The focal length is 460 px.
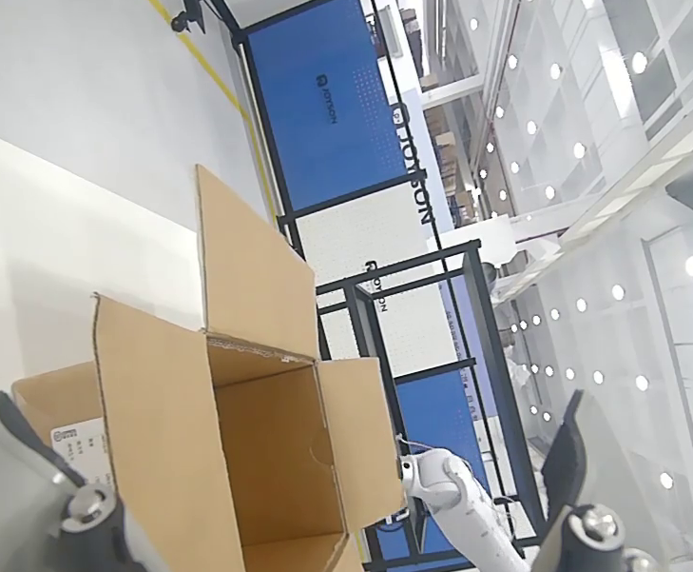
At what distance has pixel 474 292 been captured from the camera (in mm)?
1197

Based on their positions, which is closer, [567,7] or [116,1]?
[116,1]

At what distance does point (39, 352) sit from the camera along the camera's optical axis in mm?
354

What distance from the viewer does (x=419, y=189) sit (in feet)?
11.338

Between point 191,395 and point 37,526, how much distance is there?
0.603 feet

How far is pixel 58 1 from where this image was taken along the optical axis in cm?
162.2

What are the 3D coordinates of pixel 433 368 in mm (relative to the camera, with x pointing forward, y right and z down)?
(3247, 632, 589)

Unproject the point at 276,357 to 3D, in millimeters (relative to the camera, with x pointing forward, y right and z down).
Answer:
(463, -72, 72)

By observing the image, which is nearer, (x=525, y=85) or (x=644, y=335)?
(x=644, y=335)

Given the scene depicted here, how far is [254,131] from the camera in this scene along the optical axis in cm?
352.7

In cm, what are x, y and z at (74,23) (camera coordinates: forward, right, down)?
(168.7, -92.7, -89.2)

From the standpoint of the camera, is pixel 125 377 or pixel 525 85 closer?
pixel 125 377

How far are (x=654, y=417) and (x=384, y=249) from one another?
4.085m

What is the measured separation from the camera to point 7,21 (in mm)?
1341

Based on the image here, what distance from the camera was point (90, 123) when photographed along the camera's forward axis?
5.257 ft

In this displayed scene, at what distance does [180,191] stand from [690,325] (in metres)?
5.013

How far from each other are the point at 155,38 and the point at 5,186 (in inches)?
90.58

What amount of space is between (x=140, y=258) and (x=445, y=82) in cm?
616.8

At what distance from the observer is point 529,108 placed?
590.5cm

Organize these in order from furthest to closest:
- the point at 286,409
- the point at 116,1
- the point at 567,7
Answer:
the point at 567,7
the point at 116,1
the point at 286,409

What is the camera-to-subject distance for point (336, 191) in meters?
3.512

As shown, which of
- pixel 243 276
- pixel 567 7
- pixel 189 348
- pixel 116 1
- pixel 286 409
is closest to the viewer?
pixel 189 348

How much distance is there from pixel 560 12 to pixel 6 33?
17.040ft
